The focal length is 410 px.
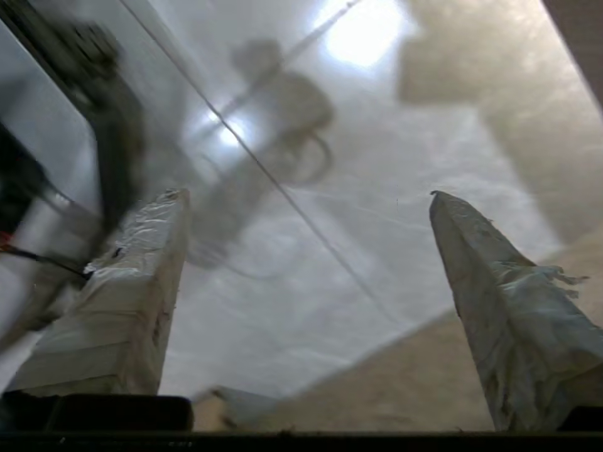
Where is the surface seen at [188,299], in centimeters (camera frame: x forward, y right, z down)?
(78.0, -22.3, 14.5)

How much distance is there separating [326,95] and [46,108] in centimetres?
37.8

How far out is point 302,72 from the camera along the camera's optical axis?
0.605 m

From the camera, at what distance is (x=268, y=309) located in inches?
30.74

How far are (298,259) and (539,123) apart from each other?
0.439m

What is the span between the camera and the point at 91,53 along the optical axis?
0.520 metres

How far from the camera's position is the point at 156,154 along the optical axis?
0.668 metres

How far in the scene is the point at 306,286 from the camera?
757 mm

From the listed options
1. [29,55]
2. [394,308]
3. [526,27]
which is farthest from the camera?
[394,308]

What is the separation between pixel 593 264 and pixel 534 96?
291 millimetres

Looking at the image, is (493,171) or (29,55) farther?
(493,171)

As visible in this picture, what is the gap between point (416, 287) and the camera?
2.465 feet

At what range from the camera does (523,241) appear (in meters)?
0.714

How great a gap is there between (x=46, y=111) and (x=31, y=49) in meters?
0.064

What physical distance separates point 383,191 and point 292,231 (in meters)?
0.170

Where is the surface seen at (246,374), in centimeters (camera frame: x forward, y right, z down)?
(85.3, -11.9, 31.7)

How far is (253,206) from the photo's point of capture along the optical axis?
0.696 meters

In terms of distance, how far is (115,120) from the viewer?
503mm

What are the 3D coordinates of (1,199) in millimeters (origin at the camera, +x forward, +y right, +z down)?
(474, -371, -33)

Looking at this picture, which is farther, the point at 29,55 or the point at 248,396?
the point at 248,396

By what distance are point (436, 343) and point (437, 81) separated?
45.4cm

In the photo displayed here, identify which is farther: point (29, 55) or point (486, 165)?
point (486, 165)

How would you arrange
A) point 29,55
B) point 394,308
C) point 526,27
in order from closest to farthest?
1. point 29,55
2. point 526,27
3. point 394,308
